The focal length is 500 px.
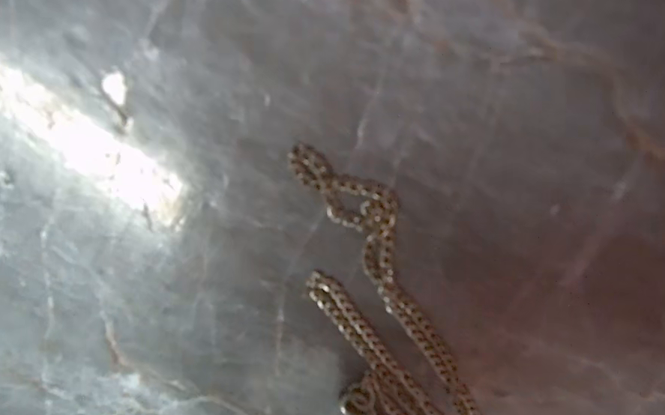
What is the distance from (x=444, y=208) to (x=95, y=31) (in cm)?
6.1

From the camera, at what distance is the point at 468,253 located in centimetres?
9.1

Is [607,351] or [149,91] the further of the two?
[607,351]

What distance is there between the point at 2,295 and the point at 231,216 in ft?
0.15

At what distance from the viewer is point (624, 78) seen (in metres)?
0.08

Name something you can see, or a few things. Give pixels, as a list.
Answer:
- chain (398, 306)

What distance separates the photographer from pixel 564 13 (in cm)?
7.7

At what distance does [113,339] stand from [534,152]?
82 mm

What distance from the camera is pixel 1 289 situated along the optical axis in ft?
0.29

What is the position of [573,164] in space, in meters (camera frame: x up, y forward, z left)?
(0.006, 0.085, -0.039)

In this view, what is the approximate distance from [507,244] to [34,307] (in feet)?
0.29

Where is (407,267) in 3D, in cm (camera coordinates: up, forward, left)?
(-1.0, 9.1, -1.3)

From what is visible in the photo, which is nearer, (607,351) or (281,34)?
(281,34)

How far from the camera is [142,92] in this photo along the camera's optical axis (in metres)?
0.08

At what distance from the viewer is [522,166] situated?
8.5cm

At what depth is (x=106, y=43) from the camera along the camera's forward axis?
7.4cm

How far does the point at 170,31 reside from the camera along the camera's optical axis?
2.92 inches
